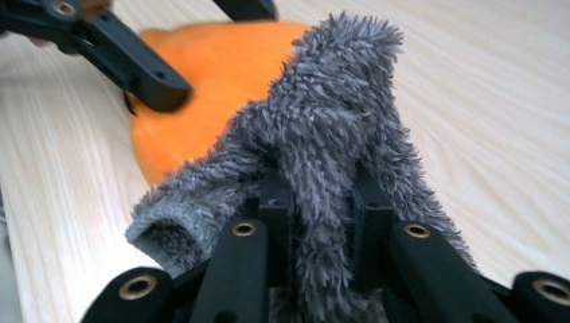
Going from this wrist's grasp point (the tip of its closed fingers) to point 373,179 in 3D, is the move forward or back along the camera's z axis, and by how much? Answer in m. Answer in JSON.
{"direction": "back", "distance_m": 0.028}

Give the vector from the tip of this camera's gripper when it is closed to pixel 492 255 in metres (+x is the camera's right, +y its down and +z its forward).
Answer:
(0.105, 0.045, 0.047)

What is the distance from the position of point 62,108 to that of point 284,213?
0.240m

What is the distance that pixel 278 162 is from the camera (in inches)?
3.46

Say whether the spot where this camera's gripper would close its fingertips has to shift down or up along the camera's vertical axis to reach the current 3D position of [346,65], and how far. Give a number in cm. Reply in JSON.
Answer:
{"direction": "up", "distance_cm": 3.5}

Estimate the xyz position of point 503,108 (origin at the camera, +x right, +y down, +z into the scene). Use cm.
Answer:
(17.7, -4.3, 23.4)

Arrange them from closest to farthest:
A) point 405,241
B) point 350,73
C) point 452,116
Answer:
1. point 405,241
2. point 350,73
3. point 452,116

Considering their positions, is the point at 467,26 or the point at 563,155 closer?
the point at 563,155

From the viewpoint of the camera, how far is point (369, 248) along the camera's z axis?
0.240ft

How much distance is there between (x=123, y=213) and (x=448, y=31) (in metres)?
0.346

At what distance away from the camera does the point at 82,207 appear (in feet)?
0.568

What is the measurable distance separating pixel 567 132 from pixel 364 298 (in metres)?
0.244

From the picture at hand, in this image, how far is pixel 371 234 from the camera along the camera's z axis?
72mm

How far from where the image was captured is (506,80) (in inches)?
10.11

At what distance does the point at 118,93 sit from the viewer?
239mm

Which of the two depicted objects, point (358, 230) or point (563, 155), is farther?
point (563, 155)

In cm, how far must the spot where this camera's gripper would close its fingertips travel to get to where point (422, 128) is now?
14.6

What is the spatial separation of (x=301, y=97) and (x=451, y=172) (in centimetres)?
15.4

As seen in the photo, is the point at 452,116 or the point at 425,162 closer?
the point at 425,162

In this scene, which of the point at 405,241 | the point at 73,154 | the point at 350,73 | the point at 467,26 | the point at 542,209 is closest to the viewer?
the point at 405,241

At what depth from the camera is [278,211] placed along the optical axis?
0.071 m

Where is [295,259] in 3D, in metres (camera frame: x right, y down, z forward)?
(0.003, 0.026, 0.078)

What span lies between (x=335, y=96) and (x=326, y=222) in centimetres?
3.6

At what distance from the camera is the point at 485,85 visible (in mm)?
252

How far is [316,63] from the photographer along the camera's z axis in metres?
0.087

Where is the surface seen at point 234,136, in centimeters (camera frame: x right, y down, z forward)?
(-1.6, -0.8, 9.4)

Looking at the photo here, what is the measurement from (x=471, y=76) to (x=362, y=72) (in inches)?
9.12
